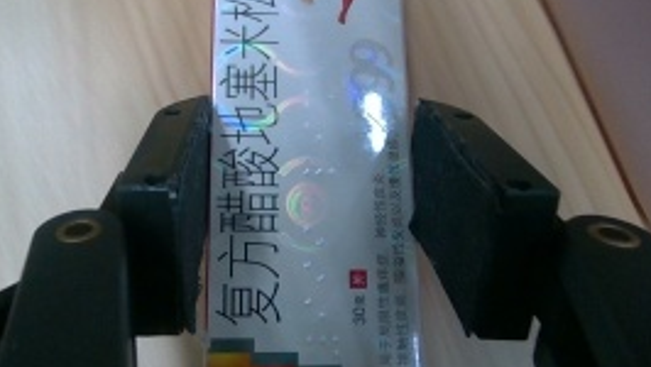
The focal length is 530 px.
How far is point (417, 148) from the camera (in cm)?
9.3
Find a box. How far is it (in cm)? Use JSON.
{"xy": [312, 285], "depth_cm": 8.7}
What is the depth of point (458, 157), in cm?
7.8
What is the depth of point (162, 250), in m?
0.071
